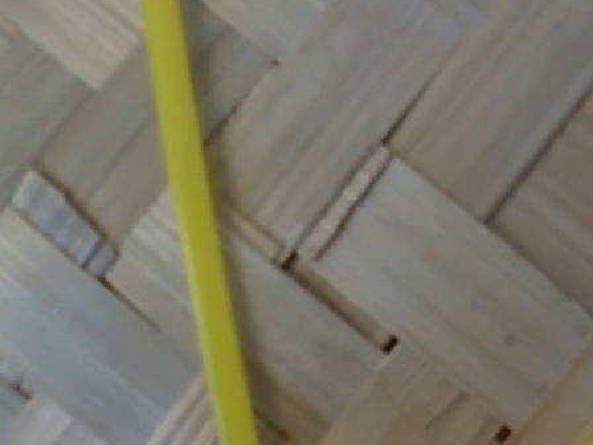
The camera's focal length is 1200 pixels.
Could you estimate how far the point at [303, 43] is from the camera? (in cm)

Roughly 11.4 centimeters.

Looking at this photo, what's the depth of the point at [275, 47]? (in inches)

Roughly 4.5 inches.

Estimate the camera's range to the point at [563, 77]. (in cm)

Roughly 11.1 centimeters.

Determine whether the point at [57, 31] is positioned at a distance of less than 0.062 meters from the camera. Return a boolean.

False

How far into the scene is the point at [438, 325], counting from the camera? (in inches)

Roughly 4.4 inches.

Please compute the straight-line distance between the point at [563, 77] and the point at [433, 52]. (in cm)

Roughly 1.2 centimeters.

